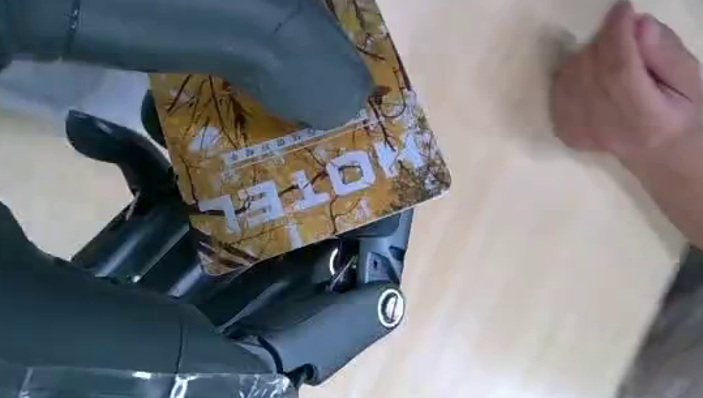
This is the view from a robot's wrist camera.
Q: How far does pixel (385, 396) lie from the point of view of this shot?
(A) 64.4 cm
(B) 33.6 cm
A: (B) 33.6 cm
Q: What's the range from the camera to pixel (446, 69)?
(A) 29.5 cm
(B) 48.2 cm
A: (A) 29.5 cm
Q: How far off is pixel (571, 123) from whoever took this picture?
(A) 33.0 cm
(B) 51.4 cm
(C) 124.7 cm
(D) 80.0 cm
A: (A) 33.0 cm
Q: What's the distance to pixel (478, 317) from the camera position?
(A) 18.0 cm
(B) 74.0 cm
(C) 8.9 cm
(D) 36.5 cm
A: (D) 36.5 cm
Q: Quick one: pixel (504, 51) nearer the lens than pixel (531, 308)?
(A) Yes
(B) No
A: (A) Yes
